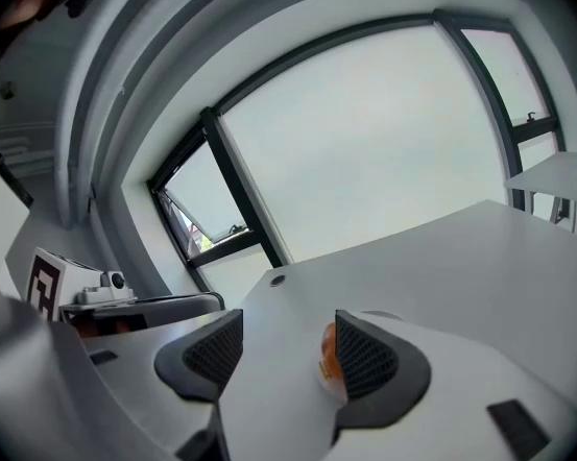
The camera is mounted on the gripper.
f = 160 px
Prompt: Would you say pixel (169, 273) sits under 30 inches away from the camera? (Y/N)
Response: N

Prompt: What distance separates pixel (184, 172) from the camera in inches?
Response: 44.3

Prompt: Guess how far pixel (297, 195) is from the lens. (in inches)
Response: 35.6

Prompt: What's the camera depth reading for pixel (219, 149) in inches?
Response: 33.2

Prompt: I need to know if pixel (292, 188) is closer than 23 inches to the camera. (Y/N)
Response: N

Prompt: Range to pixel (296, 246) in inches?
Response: 39.9

